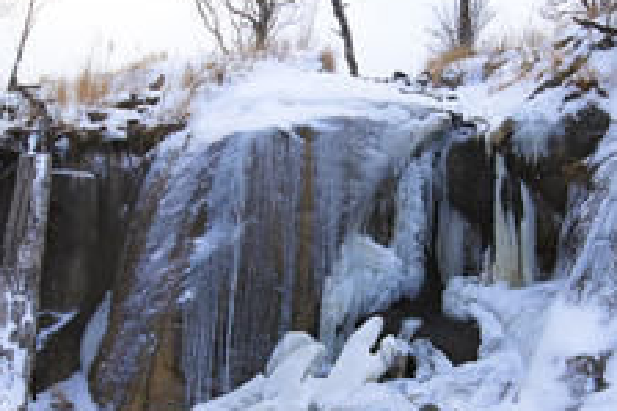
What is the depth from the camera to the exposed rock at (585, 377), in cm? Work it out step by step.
Opposite edges: (563, 374), (606, 374)
True size parallel to the image plane ≈ 29.2 cm
Size in pixels = 606 - 563 = 43 px
Focal length ≈ 660 px
Depth = focal length * true size / size in pixels = 660 * 29.2 / 43 = 448.2 cm
